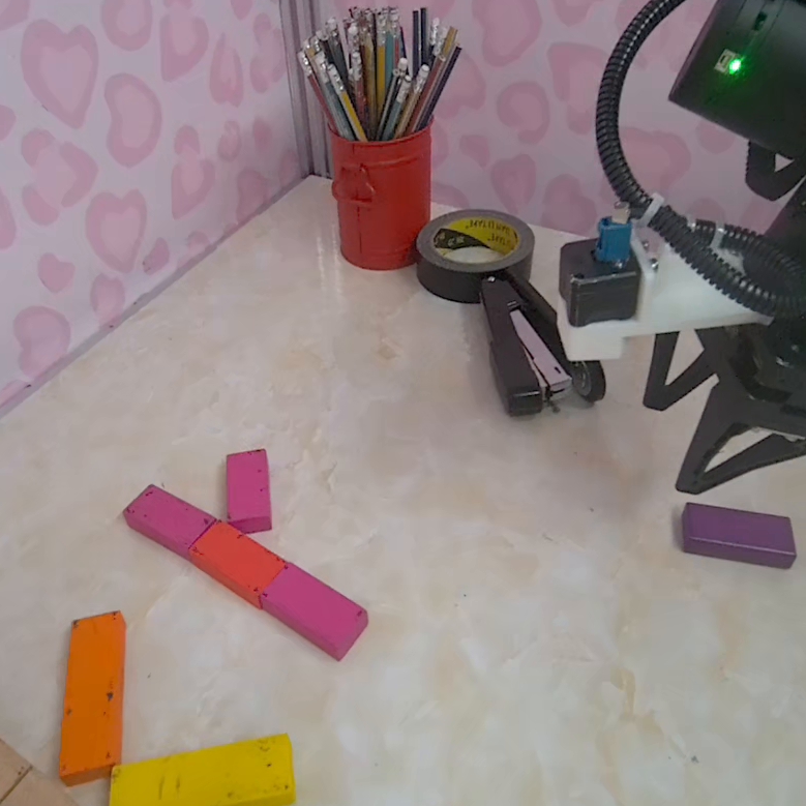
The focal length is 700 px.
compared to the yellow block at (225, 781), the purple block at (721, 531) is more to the right in this shot.
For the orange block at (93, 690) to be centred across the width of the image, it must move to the right.
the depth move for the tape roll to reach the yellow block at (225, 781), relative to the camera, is closer
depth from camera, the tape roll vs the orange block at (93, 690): farther
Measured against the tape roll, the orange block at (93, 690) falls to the left in the image.
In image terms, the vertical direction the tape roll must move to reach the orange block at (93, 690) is down.
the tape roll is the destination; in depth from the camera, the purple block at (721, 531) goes farther
